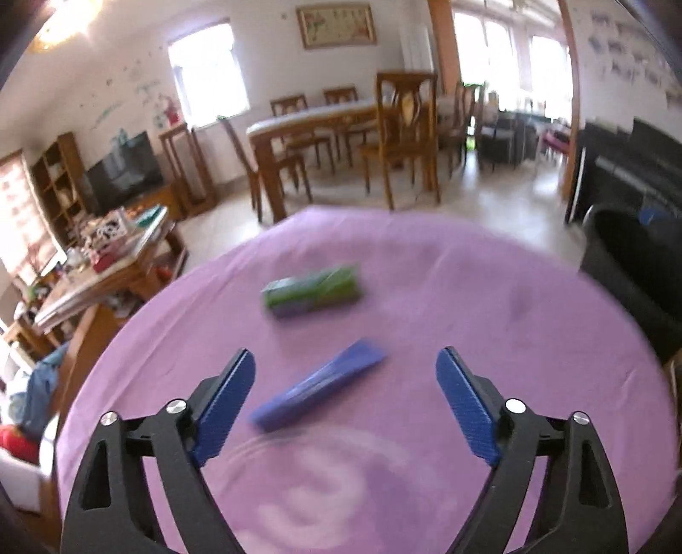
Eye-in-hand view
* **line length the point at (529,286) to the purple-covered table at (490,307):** 0.050 metres
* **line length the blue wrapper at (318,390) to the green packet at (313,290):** 0.085 metres
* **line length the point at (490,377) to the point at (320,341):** 0.126 metres
